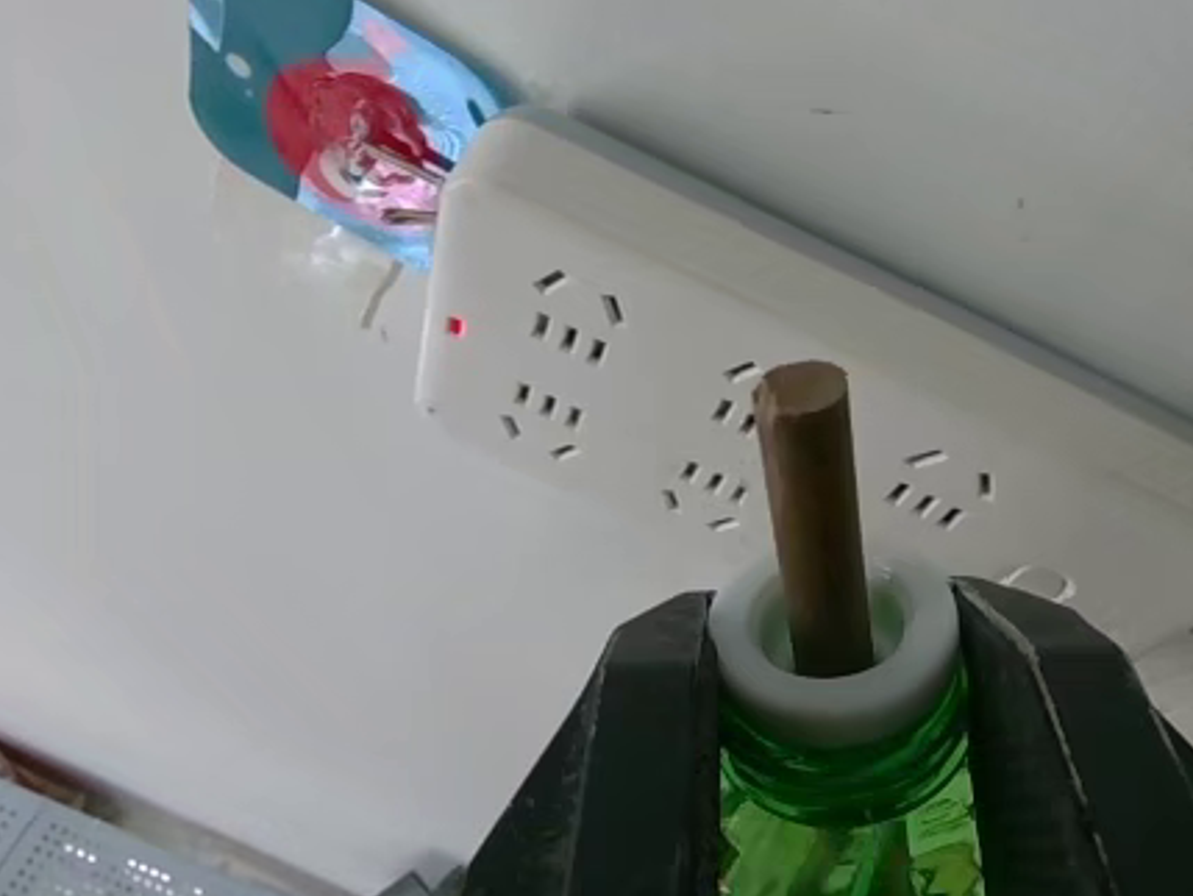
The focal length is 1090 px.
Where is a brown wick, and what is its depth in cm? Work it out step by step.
Position in the image: (813, 513)
Edges: (797, 362), (832, 675)
Span in the image = sqrt((832 - 797)**2 + (675 - 362)**2) = 315 px
True span ~ 2.6 cm
Distance from the camera = focal length * true span / span in the image = 1090 * 2.6 / 315 = 9.0 cm
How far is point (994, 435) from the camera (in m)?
0.22
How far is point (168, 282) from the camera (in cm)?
33.0
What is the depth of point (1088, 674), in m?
0.08
